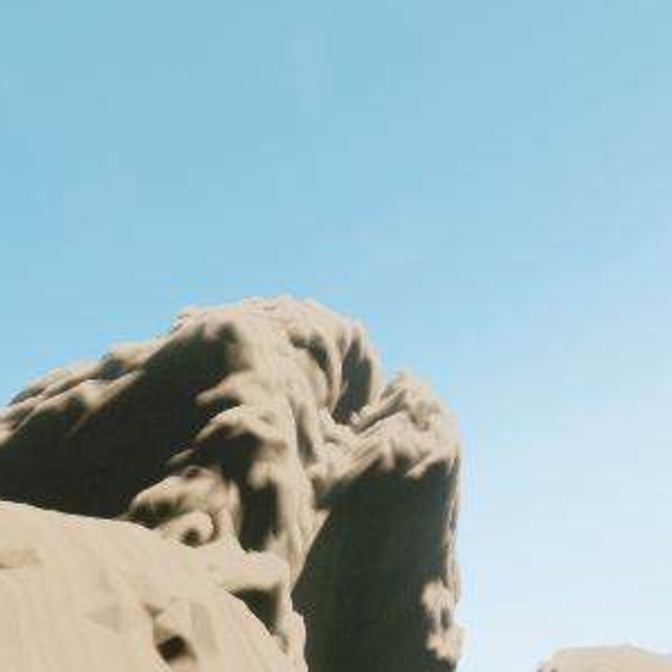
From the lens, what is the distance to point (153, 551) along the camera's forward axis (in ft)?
52.5

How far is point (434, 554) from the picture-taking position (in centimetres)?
4448

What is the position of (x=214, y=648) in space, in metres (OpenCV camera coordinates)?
(-2.58, 6.66, 14.27)

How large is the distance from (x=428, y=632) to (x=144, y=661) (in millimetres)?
32965

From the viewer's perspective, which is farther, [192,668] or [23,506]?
[23,506]

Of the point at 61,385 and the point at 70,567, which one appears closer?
the point at 70,567

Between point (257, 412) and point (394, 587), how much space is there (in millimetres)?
14890

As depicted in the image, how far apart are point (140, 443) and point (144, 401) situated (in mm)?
2158

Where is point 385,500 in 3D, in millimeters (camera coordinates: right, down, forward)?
(2565, 9238, 38736)

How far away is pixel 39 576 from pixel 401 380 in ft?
121

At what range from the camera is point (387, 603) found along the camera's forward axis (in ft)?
130

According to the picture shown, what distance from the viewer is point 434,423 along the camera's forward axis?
144 feet

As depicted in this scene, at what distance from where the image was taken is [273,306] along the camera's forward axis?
43101mm

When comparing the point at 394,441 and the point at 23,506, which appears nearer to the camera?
the point at 23,506

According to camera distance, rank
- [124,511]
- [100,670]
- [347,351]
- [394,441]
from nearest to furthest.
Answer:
[100,670], [124,511], [394,441], [347,351]

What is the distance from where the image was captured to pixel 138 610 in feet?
44.5

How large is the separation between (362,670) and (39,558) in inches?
1187

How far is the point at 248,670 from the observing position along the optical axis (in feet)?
47.4

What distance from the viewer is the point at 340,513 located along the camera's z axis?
37.1 metres

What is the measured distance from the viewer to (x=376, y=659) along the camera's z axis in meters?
38.9

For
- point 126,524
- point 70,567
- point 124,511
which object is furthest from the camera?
point 124,511

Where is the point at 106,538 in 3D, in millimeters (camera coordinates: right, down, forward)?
(-5203, 4643, 15389)

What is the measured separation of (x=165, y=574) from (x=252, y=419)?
627 inches
